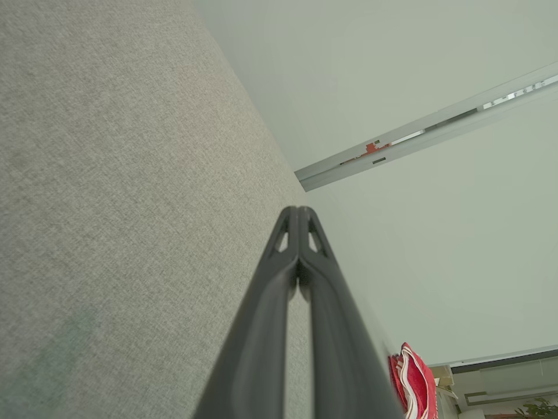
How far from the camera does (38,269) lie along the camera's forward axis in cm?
13.3

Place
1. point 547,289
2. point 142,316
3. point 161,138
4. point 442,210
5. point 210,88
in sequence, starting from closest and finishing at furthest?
point 142,316 < point 161,138 < point 210,88 < point 442,210 < point 547,289

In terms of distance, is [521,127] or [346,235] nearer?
[521,127]

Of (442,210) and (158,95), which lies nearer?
(158,95)

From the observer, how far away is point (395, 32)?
575mm

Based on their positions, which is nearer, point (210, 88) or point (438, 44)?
point (210, 88)

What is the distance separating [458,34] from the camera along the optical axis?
55.5 centimetres

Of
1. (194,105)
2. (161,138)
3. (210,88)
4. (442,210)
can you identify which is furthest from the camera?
(442,210)

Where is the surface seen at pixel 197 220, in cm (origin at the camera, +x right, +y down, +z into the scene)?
(-6.4, 0.8, 22.7)

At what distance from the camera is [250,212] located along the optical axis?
0.966 feet

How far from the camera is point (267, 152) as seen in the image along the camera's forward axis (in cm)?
38.9

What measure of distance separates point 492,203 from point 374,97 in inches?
17.53

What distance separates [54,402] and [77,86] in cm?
17.4

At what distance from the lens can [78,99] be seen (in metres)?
0.174

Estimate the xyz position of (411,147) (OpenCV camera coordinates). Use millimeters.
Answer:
(337, -158, 700)

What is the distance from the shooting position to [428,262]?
87.6 cm

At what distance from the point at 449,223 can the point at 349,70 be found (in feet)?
1.688

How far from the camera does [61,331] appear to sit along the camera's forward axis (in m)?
0.134

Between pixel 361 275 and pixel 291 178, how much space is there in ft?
2.098

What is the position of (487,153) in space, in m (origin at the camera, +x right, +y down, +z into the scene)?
(0.521, -0.140, 0.673)

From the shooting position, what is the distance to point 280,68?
2.157 feet

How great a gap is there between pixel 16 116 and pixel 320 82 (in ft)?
2.036

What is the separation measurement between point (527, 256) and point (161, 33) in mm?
1061
